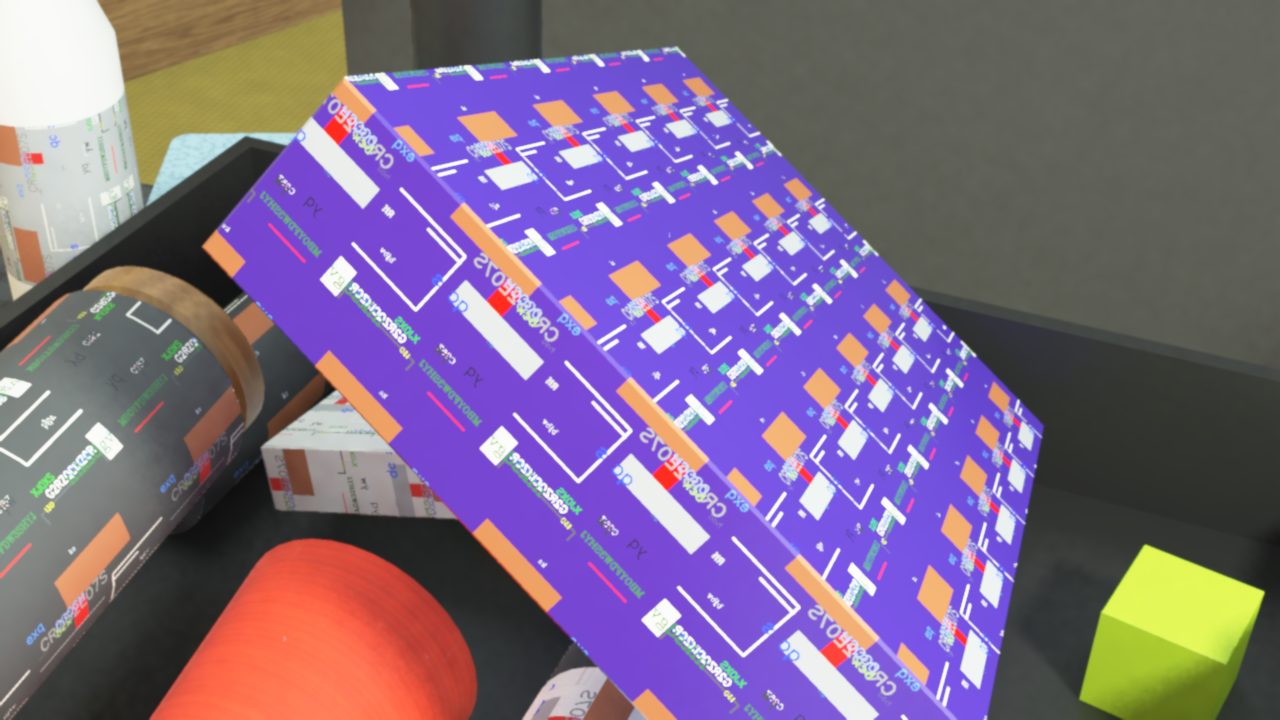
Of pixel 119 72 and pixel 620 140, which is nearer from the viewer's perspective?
pixel 620 140

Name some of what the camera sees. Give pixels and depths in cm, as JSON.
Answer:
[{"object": "box", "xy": [654, 383], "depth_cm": 35.8}]

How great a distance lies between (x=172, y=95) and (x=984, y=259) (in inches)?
92.20

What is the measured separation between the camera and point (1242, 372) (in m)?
0.59

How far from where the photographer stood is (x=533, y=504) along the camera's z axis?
0.36m

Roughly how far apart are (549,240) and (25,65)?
0.34 meters

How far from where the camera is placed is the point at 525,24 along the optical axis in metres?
0.73

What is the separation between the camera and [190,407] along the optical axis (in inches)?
20.05

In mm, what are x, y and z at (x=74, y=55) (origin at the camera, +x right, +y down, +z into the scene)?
(-220, -118, 629)

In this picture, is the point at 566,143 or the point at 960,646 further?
the point at 566,143

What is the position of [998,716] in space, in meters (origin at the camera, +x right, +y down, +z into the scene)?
(0.120, 0.119, 0.541)

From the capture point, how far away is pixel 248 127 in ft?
9.84

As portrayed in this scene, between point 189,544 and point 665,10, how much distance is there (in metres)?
0.58

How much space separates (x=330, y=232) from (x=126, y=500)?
0.540ft

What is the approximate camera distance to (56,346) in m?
0.50

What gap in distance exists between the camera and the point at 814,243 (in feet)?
1.82

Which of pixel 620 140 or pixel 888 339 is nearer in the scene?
pixel 620 140

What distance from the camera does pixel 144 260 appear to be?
26.00 inches
